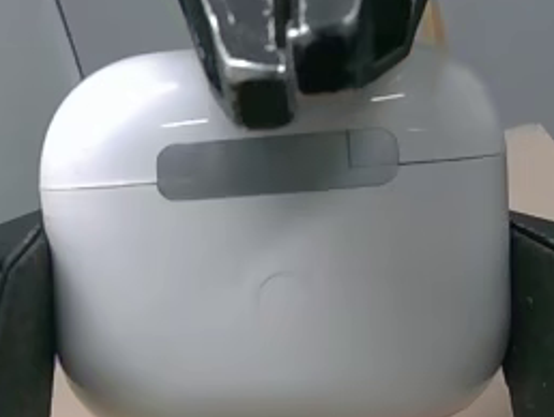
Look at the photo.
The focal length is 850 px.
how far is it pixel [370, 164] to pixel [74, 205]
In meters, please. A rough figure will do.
0.03

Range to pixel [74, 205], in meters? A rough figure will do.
0.09

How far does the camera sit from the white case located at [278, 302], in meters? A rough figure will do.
0.09

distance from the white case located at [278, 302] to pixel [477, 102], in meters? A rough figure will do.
0.03

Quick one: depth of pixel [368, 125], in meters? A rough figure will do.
0.09

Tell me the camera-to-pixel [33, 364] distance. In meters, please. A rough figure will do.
0.08

